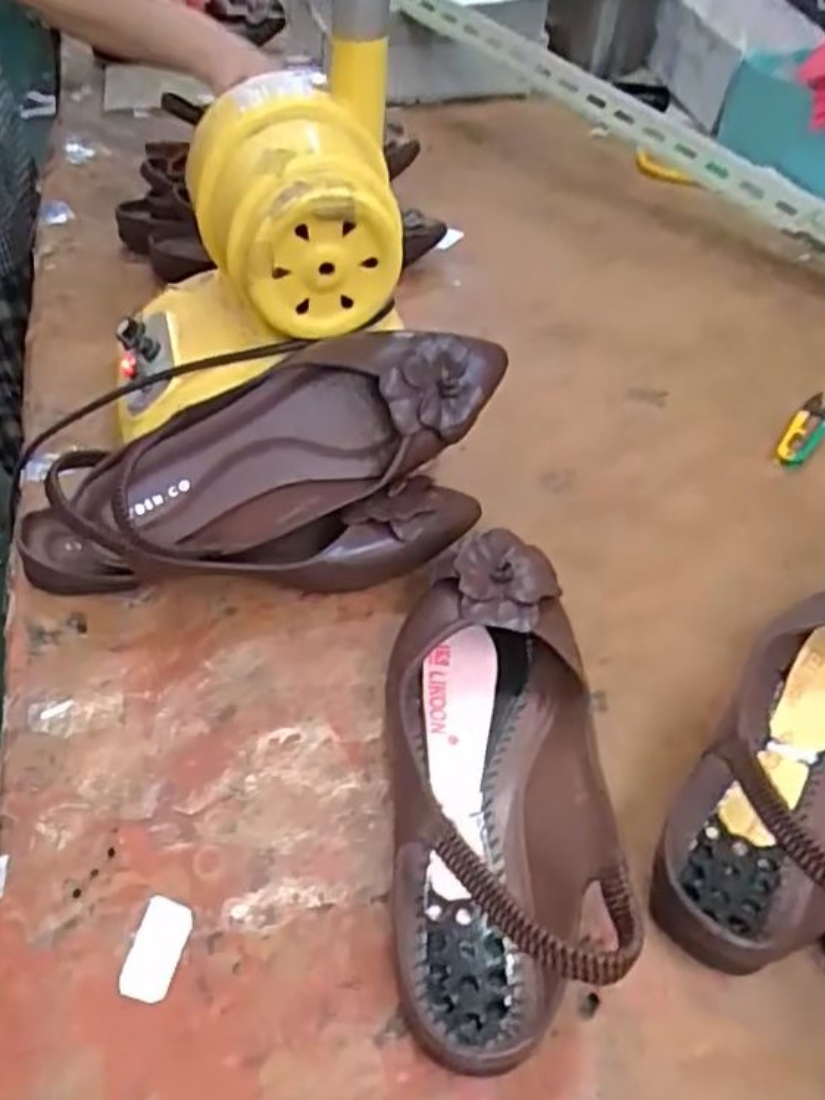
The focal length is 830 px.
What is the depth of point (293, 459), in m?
0.467
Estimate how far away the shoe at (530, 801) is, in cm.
38.9
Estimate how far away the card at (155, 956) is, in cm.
35.8
